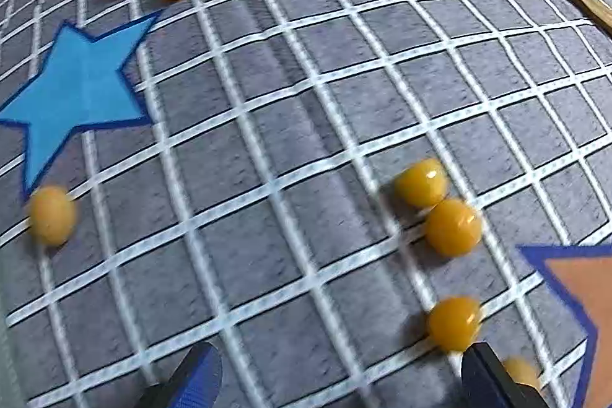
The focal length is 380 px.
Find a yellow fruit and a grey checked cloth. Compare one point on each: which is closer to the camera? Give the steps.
Yellow fruit: at (453, 322), depth ≈ 13.4 cm
Grey checked cloth: at (313, 169), depth ≈ 16.0 cm
Depths: 13.4 < 16.0
Closer: yellow fruit
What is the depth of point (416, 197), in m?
0.149
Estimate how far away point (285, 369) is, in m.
0.140
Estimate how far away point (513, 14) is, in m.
0.200
